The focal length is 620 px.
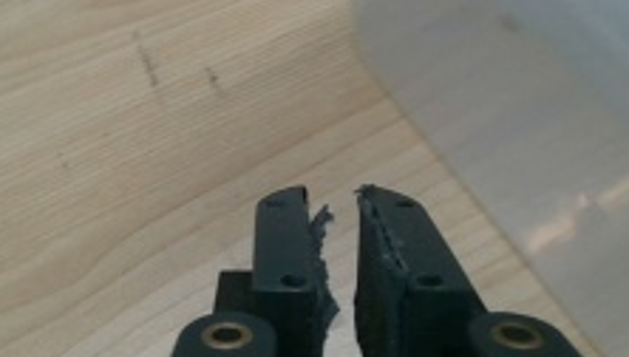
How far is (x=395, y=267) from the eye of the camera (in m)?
0.084

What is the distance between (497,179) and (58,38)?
7.19 inches

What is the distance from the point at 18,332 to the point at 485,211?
0.156 meters

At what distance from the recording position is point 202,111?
8.88 inches

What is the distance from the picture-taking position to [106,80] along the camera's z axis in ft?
0.778

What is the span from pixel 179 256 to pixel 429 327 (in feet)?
0.448

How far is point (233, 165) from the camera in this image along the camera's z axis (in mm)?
214

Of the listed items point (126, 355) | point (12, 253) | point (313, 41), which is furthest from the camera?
point (313, 41)

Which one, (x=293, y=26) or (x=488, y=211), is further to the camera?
(x=293, y=26)

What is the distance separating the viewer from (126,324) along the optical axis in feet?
0.630

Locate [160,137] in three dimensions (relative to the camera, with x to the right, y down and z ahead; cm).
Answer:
(-5.7, -1.5, 22.2)

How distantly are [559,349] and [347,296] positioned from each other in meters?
0.122

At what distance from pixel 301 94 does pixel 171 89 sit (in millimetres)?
50

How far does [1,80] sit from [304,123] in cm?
12.8

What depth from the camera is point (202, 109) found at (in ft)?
0.741

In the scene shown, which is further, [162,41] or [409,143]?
[162,41]

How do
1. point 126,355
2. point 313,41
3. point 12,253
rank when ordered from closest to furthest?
1. point 126,355
2. point 12,253
3. point 313,41

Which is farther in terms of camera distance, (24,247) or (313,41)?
(313,41)

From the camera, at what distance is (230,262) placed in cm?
19.8

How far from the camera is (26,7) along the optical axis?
260 millimetres

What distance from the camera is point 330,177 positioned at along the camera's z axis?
0.208 meters

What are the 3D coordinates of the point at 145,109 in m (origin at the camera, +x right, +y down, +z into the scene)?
(-0.064, -0.026, 0.229)

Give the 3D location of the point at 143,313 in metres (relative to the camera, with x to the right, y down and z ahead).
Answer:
(-0.055, 0.043, 0.193)
